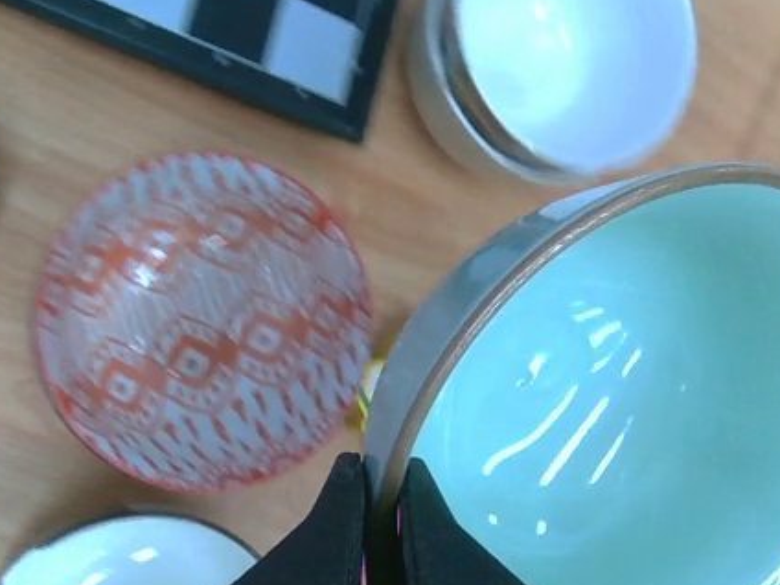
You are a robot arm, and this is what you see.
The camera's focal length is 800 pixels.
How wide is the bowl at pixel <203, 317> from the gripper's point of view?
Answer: 0.116 metres.
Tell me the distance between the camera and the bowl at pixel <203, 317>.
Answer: 0.318 metres.
